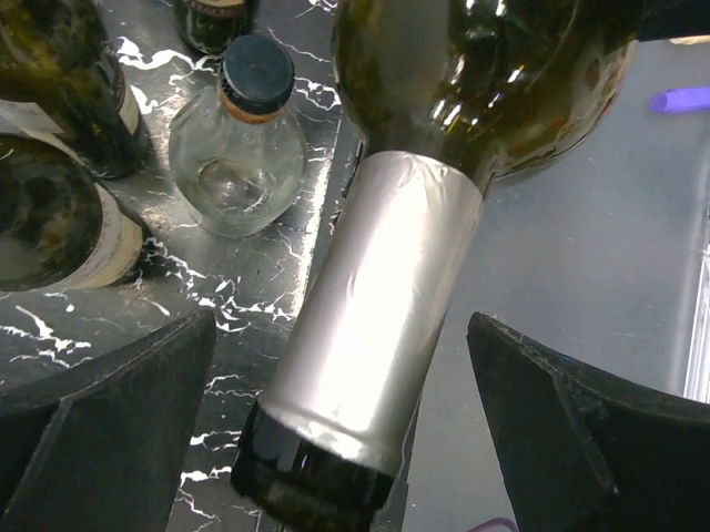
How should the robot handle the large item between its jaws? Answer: Grip it firmly but gently, because it is glass and could slip or break.
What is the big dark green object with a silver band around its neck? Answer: It is a glass bottle.
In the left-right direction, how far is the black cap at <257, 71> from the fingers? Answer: It comes to 3.2cm left.
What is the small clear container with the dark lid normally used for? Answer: Holding liquids
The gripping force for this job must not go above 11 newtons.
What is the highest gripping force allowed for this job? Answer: The highest gripping force allowed is 11 newtons.
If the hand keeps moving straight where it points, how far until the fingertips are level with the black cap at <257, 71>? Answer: 8.0cm from the fingertips.
